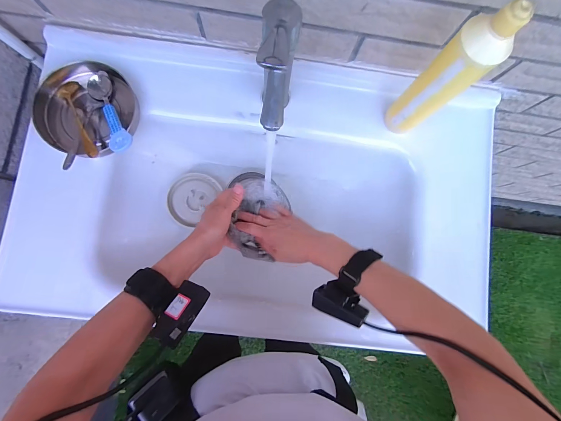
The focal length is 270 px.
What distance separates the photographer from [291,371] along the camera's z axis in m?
0.377

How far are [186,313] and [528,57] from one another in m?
0.619

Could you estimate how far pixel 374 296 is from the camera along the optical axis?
1.122ft

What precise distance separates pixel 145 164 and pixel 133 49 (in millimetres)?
199

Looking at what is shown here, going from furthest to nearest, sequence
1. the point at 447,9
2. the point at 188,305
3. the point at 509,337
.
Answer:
the point at 509,337 > the point at 447,9 > the point at 188,305

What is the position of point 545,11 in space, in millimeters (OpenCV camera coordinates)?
(337, -252, 345)

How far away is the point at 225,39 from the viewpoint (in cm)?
45.8

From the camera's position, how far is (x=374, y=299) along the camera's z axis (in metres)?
0.340

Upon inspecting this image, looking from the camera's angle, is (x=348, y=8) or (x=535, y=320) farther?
(x=535, y=320)

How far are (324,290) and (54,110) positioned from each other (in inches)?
21.04

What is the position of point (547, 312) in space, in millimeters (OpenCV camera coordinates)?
(1270, 483, 1291)

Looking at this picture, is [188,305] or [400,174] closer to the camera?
[188,305]

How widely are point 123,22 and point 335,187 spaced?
48.1cm

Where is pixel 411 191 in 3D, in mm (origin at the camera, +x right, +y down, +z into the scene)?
(237, -35, 492)

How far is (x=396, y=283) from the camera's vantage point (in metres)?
0.333

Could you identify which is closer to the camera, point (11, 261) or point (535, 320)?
point (11, 261)

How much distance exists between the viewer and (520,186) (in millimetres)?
1049

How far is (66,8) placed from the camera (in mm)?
436

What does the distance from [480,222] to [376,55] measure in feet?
1.133

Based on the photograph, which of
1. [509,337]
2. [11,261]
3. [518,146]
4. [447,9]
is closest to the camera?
[447,9]

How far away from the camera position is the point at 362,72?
49.2 centimetres

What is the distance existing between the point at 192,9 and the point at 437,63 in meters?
0.356

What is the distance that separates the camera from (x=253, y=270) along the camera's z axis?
2.041 ft
